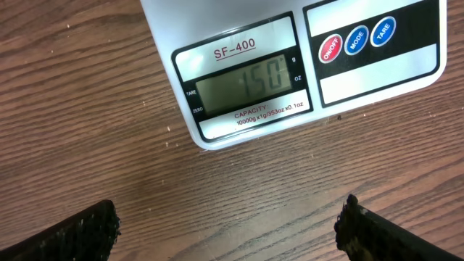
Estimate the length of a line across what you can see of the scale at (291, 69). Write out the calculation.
True size: about 15.5 cm
Opposite edges: (167, 74), (441, 74)
Size in the image = 441 - 167 = 274 px
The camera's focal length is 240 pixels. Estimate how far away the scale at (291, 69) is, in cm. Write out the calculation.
Depth = focal length * true size / size in the image = 240 * 15.5 / 274 = 13.6 cm
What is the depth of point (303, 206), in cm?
16.8
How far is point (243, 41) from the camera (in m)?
0.126
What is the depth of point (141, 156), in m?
0.162
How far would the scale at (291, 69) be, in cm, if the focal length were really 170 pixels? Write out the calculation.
Depth = focal length * true size / size in the image = 170 * 15.5 / 274 = 9.6 cm
